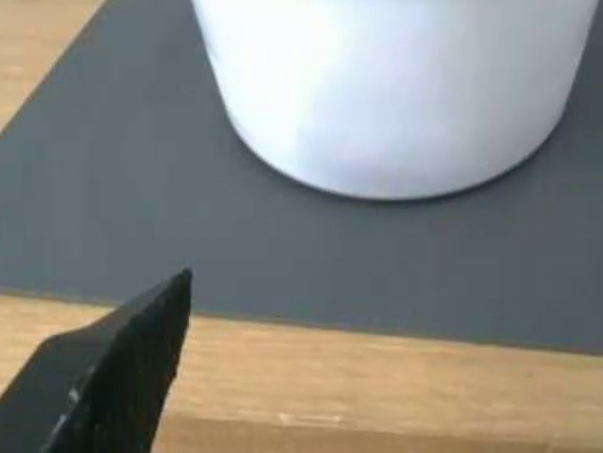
**Question:** How far do you reckon the surface at (7, 25) is from the surface at (430, 182) (centimeters)? Tell me briefly.
**Answer:** Around 32.5 cm, point to point.

**Question:** Camera distance of the bowl at (401, 30) (centimeters)? Answer in a sentence.
**Answer:** It's about 21.6 cm away.

**Question:** Estimate depth: the surface at (194, 217). Use centimeters. Tell me briefly.
**Answer:** 28.4 cm.

**Question:** Estimate the camera's range to the surface at (442, 405). Use centimeters. Answer in a sentence.
**Answer:** I'd estimate 20.6 cm.

**Question:** What's the depth of the surface at (118, 140) in this frame (centimeters)? Tell me briefly.
**Answer:** Looks like 33.0 cm.

**Question:** Going by depth from the camera, is the surface at (7, 25) the nearer one relative to the surface at (451, 109)? Answer yes or no.
**Answer:** No

